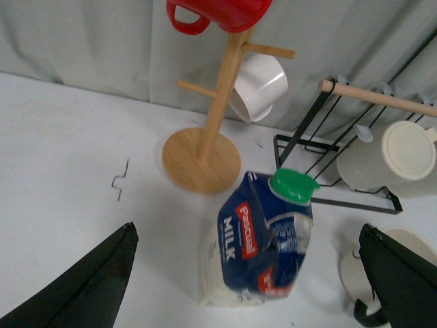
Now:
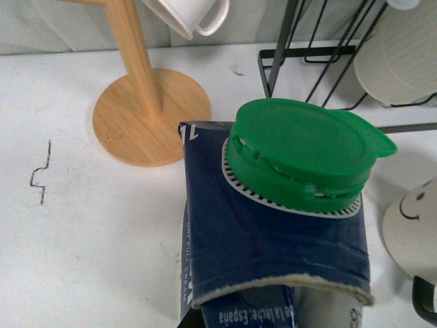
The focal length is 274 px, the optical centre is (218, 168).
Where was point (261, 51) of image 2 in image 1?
[277, 135]
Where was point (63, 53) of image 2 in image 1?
[141, 101]
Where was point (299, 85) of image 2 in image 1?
[298, 163]
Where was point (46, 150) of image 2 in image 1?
[124, 165]
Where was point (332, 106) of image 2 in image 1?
[318, 181]
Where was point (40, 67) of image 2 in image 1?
[126, 107]
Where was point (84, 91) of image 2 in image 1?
[155, 131]
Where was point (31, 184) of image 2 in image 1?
[112, 186]
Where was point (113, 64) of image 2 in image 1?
[177, 118]
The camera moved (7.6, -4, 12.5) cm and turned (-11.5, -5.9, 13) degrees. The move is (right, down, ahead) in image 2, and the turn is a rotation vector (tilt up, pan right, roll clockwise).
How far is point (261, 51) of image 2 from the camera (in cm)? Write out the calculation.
In image 1: (277, 135)
Lens distortion: small
With the camera's turn undone = (277, 135) rotated by (11.5, 5.9, -13) degrees = (295, 59)
Shift in x = 295 - 261 = 34 px
Pixels from centre = 295 - 218 = 77 px
Depth = (focal length × move right - pixels from centre × move ahead) / shift = (274 × 7.6 - 77 × 12.5) / 34 = (2082.4 - 962.5) / 34 = 1119.9 / 34 = 32.9 cm
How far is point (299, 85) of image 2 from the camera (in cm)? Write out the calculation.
In image 1: (298, 163)
Lens distortion: small
With the camera's turn undone = (298, 163) rotated by (11.5, 5.9, -13) degrees = (323, 83)
Shift in x = 323 - 299 = 24 px
Pixels from centre = 323 - 218 = 105 px
Depth = (focal length × move right - pixels from centre × move ahead) / shift = (274 × 7.6 - 105 × 12.5) / 24 = (2082.4 - 1312.5) / 24 = 769.9 / 24 = 32.1 cm
